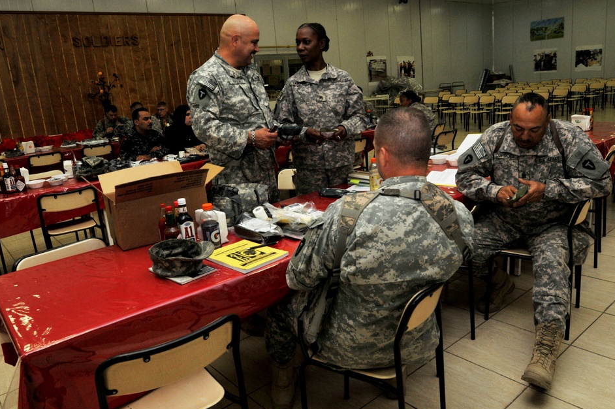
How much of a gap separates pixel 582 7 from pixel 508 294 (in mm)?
17401

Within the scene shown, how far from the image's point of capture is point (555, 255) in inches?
97.0

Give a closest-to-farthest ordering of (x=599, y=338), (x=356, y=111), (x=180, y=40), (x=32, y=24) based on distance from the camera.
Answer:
1. (x=599, y=338)
2. (x=356, y=111)
3. (x=32, y=24)
4. (x=180, y=40)

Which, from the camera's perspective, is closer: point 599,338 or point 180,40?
point 599,338

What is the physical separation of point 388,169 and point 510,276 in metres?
2.10

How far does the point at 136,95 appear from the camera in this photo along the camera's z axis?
9446 millimetres

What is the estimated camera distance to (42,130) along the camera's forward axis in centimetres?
858

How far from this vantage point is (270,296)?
75.6 inches

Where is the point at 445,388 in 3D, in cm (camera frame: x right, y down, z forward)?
(68, 90, 226)

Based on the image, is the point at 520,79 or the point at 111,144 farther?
the point at 520,79

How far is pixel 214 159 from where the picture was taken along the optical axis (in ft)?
9.40

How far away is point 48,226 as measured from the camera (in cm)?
406

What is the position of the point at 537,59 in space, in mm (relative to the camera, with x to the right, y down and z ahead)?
(8884, -5582, 17655)

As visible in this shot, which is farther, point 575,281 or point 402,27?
point 402,27

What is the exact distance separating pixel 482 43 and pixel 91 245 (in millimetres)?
19005

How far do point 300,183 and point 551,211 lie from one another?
5.49 feet

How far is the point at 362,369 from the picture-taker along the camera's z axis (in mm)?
1715

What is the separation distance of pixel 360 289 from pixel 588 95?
14.7 metres

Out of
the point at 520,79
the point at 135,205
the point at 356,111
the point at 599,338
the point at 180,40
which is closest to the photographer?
the point at 135,205

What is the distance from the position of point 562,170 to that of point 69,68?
873cm

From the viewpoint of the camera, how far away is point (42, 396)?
143 centimetres

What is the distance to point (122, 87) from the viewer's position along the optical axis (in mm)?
9253

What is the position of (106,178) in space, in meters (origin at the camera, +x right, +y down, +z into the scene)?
(-0.94, -0.12, 2.17)
